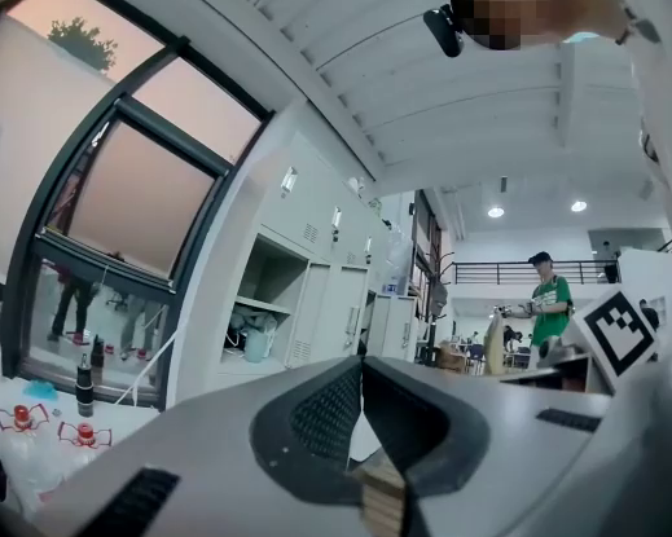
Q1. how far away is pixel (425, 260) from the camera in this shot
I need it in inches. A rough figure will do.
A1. About 171in.

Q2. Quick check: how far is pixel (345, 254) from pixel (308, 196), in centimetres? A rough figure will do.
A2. About 33cm.

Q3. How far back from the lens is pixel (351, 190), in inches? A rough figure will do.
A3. About 39in.

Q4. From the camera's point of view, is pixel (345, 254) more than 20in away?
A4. Yep.

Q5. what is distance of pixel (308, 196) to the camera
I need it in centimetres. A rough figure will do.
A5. About 77cm.

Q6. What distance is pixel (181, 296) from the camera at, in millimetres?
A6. About 937mm.

